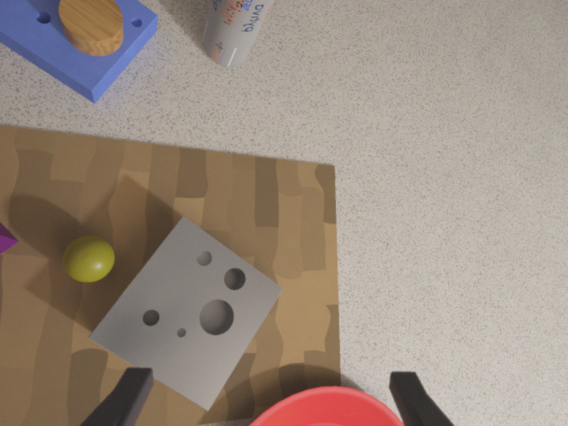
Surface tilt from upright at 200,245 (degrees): 90
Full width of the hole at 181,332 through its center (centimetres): 0.8
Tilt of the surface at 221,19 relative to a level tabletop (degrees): 90
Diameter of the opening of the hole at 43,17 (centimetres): 1.2
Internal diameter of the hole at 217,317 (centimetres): 3.2
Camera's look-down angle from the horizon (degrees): 66
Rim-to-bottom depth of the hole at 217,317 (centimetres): 2.0
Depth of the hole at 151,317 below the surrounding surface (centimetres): 2.4
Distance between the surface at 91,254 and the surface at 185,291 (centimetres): 8.3
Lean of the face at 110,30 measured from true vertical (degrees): 90
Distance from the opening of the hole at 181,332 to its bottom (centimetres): 0.5
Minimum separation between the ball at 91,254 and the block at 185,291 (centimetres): 2.0
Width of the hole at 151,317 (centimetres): 1.4
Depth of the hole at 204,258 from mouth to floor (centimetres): 0.5
